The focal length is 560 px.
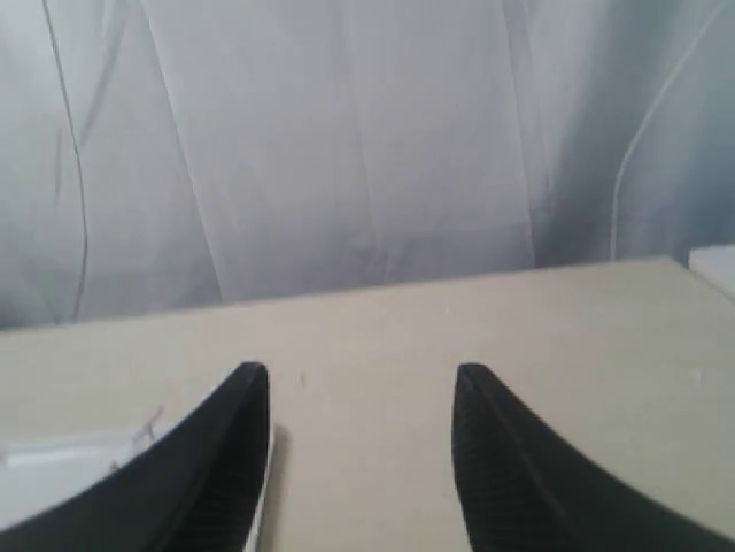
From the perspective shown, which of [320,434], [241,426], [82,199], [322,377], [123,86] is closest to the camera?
[241,426]

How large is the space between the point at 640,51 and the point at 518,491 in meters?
0.687

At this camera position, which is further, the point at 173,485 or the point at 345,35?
the point at 345,35

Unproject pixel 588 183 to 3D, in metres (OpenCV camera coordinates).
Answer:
(0.281, -0.087, 0.719)

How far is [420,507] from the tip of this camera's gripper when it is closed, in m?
0.301

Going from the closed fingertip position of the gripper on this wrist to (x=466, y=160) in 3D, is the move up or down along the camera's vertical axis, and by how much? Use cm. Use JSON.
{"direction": "up", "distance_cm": 14.8}

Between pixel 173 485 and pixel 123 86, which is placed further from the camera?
pixel 123 86

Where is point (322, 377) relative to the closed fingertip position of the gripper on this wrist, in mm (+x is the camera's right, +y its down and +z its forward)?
(-41, 89, 424)

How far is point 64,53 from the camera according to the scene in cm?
70.2

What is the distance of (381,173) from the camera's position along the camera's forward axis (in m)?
0.735

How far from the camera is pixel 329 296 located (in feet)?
2.343

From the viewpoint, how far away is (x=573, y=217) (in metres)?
0.739

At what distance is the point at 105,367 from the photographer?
24.39 inches

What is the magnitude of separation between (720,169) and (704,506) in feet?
1.577

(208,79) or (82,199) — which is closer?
(208,79)

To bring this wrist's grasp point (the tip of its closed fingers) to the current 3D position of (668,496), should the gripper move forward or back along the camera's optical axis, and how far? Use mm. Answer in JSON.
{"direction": "forward", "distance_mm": 245}

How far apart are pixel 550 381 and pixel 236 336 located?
34.4cm

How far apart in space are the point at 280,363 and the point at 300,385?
0.164ft

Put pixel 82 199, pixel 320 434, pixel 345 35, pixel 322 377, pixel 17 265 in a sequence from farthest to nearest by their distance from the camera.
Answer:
pixel 17 265 > pixel 82 199 > pixel 345 35 > pixel 322 377 > pixel 320 434

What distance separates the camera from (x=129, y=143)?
0.745 m

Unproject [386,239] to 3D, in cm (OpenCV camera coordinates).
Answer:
(2.8, -1.7, 77.3)

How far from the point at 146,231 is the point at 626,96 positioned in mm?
645

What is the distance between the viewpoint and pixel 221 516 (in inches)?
3.24

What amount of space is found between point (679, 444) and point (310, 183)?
0.506 meters

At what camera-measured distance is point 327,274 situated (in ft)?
2.621

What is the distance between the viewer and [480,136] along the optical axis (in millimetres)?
705

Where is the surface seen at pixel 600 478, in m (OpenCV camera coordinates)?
(0.031, 0.030, 0.076)
